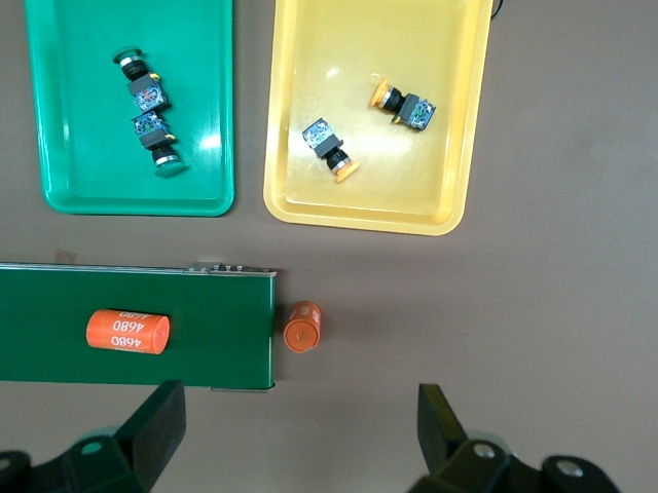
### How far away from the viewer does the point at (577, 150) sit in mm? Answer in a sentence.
The point at (577, 150) sits about 540 millimetres away.

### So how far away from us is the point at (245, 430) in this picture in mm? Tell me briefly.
Somewhere near 602 millimetres.

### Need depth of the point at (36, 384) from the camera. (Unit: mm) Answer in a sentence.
The depth is 587 millimetres.

